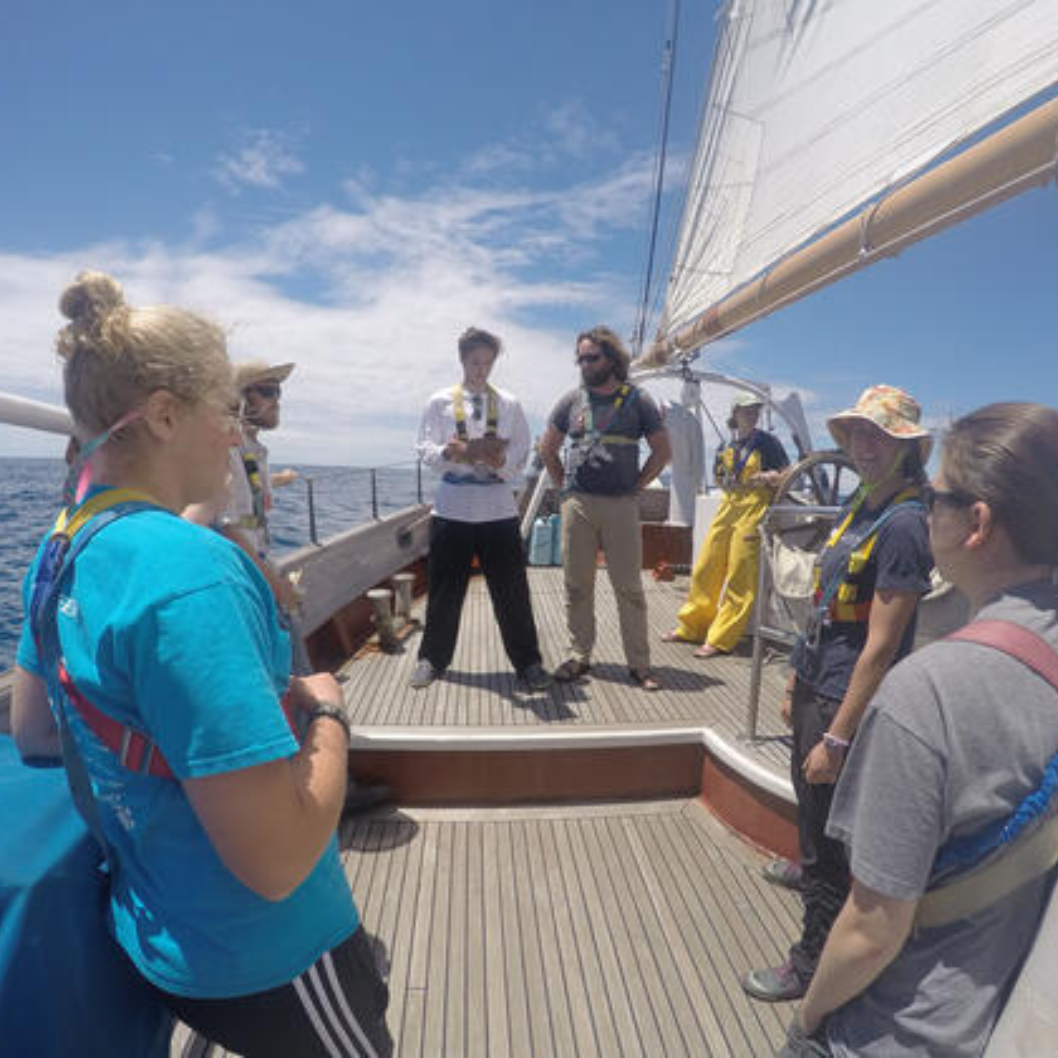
Out of the dark trousers near (814, 832) and the blue athletic shirt near (205, 719), which one is the farther away?
a: the dark trousers b: the blue athletic shirt
-> a
distance camera the person wearing cap near (850, 648)
a: 2028 mm b: 2874 mm
-> a
Given the wide-brim sun hat near (885, 416) and the blue rope on backpack, return the one farther from the camera.
a: the wide-brim sun hat b: the blue rope on backpack
-> a
Quick one: the spot at pixel (910, 729) nearer the lens than the spot at pixel (250, 721)?
a: Yes b: No
-> b
how far away is the spot at pixel (36, 726) from the camera in this shot
a: 3531 mm b: 736 mm c: 1241 mm d: 2093 mm
-> c
